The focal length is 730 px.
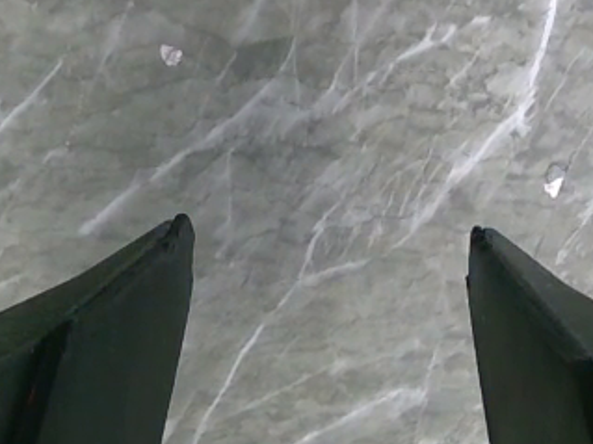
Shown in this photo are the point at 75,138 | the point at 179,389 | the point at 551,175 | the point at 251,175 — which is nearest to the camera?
the point at 75,138

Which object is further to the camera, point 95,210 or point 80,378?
point 95,210

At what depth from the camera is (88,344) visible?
98mm

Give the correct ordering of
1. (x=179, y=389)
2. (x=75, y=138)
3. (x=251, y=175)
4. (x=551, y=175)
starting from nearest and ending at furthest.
1. (x=75, y=138)
2. (x=251, y=175)
3. (x=179, y=389)
4. (x=551, y=175)

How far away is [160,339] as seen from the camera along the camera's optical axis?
0.433 ft

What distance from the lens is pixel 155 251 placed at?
128mm

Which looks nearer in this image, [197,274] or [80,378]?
[80,378]

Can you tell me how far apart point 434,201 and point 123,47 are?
13.6 centimetres

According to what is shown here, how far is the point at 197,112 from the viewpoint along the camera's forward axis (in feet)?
0.81

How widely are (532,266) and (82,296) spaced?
0.07 metres

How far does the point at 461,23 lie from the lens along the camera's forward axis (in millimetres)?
270

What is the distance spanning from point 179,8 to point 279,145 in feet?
0.20

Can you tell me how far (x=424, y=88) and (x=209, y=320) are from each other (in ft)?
0.39

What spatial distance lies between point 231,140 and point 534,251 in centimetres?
15.3

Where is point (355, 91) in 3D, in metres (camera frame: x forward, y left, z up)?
(0.266, -0.022, 0.048)

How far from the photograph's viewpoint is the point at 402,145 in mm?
281

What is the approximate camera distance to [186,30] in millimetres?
237

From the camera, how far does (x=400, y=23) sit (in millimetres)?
262

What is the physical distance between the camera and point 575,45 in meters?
0.29

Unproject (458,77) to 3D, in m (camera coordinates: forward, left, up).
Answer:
(0.278, -0.063, 0.057)

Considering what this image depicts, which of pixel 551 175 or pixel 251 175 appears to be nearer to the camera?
pixel 251 175

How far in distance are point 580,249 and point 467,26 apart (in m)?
0.13

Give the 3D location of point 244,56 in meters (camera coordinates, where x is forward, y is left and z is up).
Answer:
(0.247, 0.018, 0.057)
